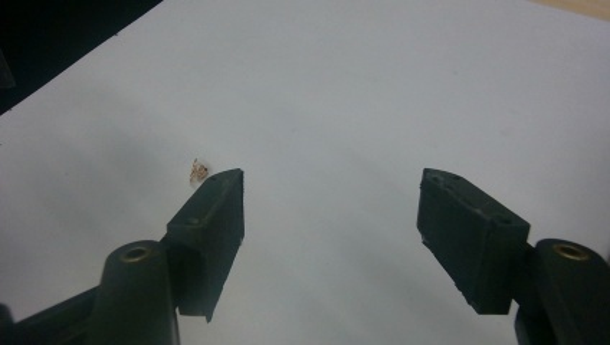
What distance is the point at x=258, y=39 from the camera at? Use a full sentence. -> The z-distance from the camera to the point at x=258, y=39 is 30.0 cm.
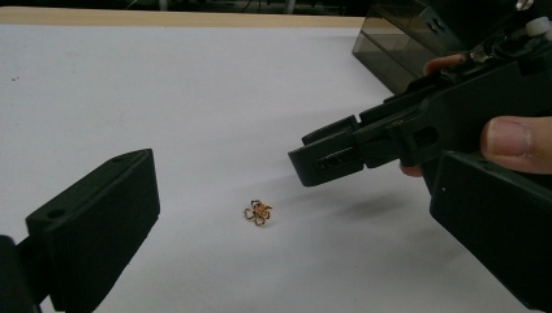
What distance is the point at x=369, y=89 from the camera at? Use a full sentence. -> The z-distance from the camera to the point at x=369, y=89 is 35.8 cm.
